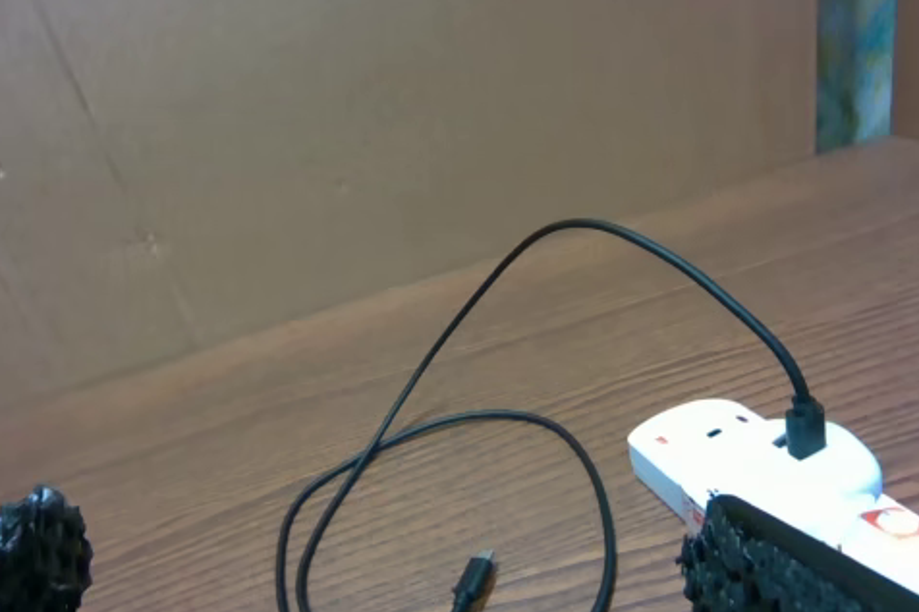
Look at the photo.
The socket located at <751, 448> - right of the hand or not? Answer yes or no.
yes
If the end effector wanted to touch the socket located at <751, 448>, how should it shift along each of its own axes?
14.7 centimetres to the right, 9.5 centimetres down and 13.9 centimetres forward
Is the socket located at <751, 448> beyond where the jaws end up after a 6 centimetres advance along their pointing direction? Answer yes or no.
yes
